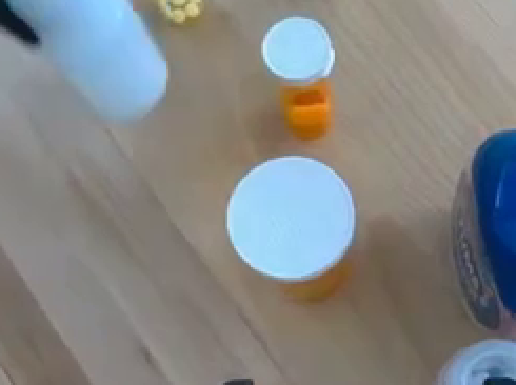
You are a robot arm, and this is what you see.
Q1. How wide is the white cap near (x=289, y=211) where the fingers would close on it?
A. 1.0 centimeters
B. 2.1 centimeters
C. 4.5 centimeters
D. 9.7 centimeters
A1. C.

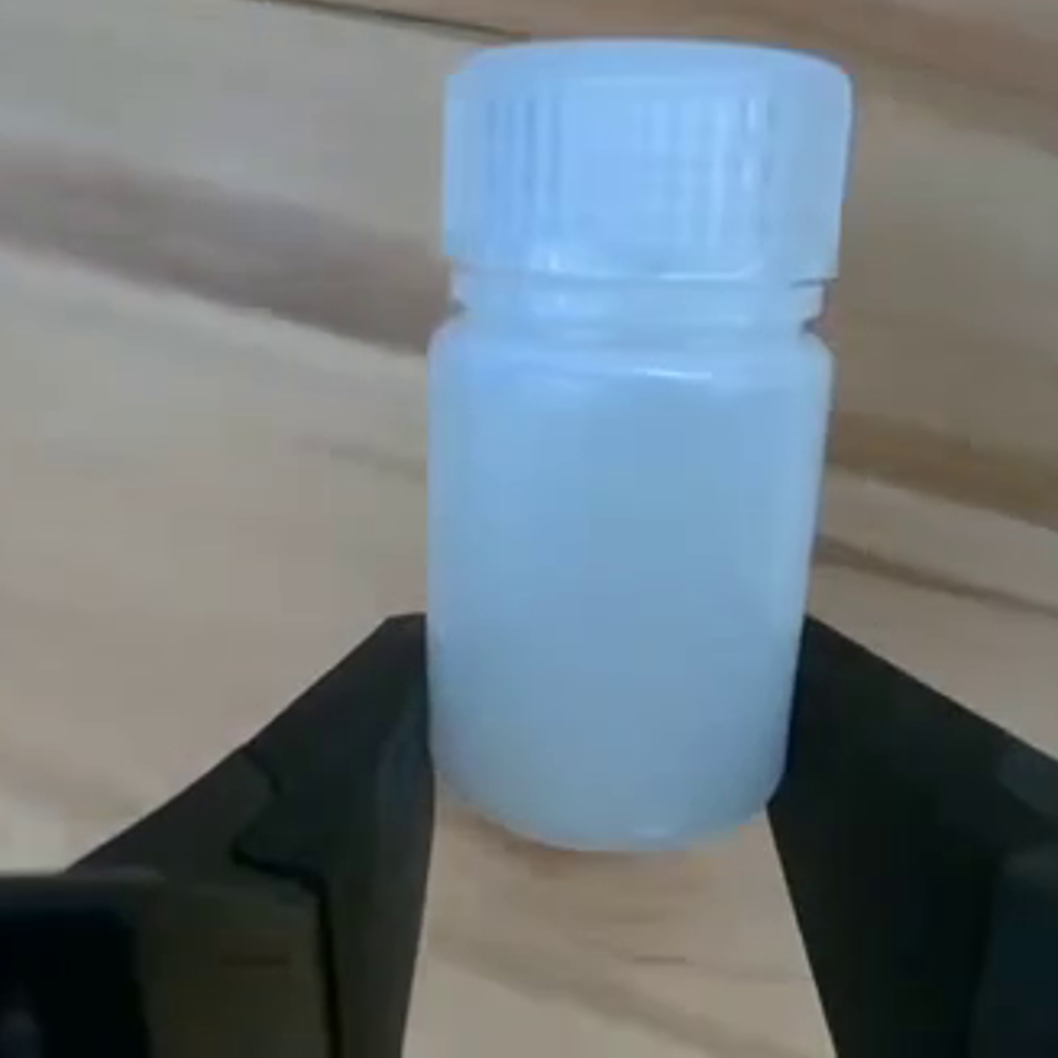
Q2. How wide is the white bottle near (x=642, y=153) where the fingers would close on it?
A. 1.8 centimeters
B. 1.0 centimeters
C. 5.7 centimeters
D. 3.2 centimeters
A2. D.

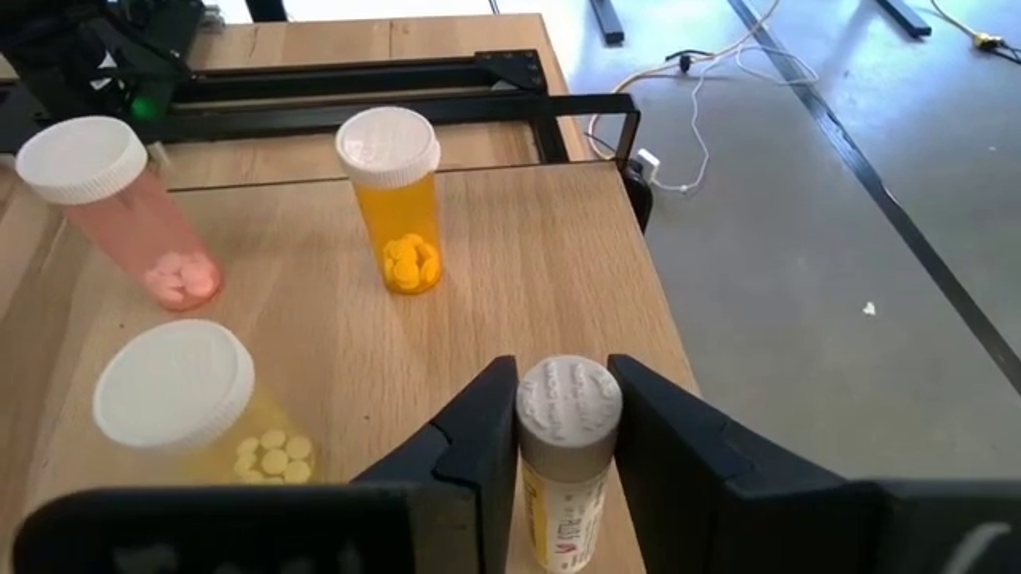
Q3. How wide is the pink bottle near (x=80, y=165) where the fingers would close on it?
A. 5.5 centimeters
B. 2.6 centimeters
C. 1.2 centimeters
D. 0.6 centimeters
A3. B.

